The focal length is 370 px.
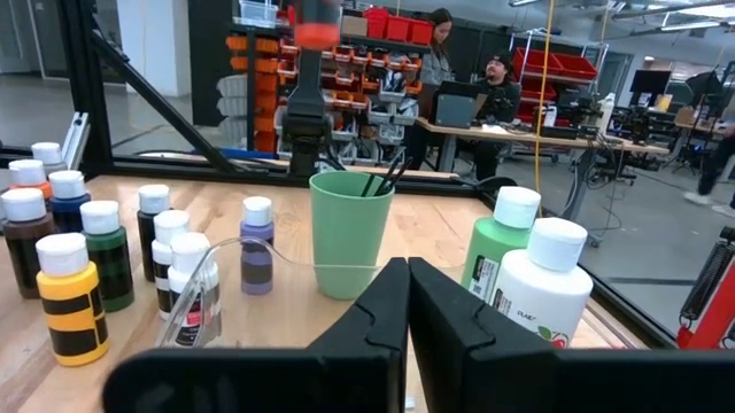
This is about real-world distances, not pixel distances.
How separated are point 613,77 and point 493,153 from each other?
118.07 inches

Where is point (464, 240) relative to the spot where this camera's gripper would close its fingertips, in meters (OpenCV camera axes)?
(0.136, 0.029, 0.468)

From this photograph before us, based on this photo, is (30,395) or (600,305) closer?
(30,395)

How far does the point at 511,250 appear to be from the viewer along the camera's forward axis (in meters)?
0.25

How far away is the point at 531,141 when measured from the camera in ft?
7.55

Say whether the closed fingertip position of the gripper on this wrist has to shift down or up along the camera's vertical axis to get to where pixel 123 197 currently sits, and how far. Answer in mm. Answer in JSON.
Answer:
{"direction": "up", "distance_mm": 37}

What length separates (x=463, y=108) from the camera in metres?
2.25

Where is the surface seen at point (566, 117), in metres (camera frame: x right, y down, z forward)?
(1.492, -0.696, 2.820)

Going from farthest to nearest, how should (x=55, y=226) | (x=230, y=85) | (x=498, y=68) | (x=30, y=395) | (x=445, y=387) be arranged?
(x=498, y=68) → (x=230, y=85) → (x=55, y=226) → (x=30, y=395) → (x=445, y=387)

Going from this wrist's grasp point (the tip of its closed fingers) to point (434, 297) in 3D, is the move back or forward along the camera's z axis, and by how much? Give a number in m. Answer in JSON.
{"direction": "back", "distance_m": 0.032}

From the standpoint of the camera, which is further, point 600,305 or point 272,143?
point 272,143

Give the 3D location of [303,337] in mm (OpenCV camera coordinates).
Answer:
(-55, 107, 312)

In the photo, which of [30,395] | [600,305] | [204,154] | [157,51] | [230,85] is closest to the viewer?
[30,395]

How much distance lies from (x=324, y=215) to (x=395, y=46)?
195.7cm

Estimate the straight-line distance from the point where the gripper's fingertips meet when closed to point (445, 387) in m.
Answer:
0.04

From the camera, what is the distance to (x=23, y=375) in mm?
269

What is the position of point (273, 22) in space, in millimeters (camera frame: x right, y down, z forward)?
(-591, -1161, 2312)

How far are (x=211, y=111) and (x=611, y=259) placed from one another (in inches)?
138.36

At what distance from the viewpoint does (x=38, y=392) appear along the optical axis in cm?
25.9

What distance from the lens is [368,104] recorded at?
2163 millimetres

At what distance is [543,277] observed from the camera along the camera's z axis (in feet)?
0.71

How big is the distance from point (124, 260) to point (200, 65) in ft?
11.88

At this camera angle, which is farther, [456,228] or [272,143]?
[272,143]

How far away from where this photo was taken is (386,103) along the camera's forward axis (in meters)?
2.20

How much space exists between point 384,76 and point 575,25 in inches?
142.82

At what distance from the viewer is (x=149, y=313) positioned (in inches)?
13.60

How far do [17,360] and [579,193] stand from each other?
10.502 feet
